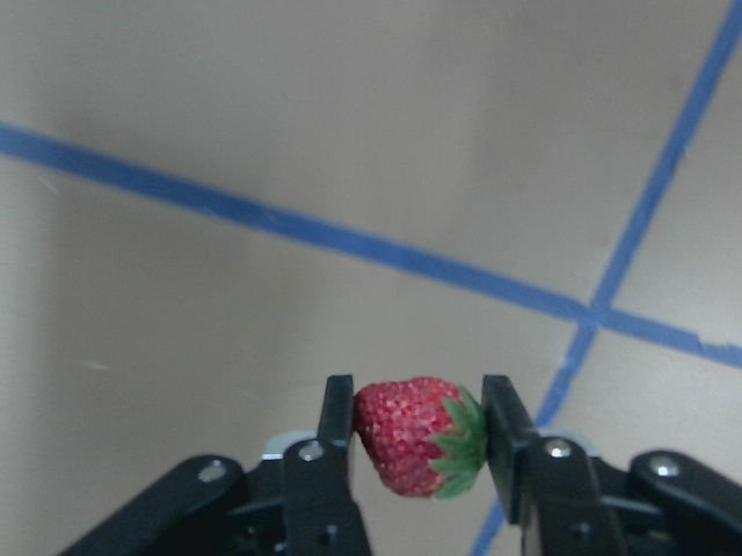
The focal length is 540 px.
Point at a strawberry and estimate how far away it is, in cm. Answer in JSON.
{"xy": [419, 428], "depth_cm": 13.5}
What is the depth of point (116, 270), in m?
0.199
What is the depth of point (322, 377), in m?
0.228
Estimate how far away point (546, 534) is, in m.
0.080
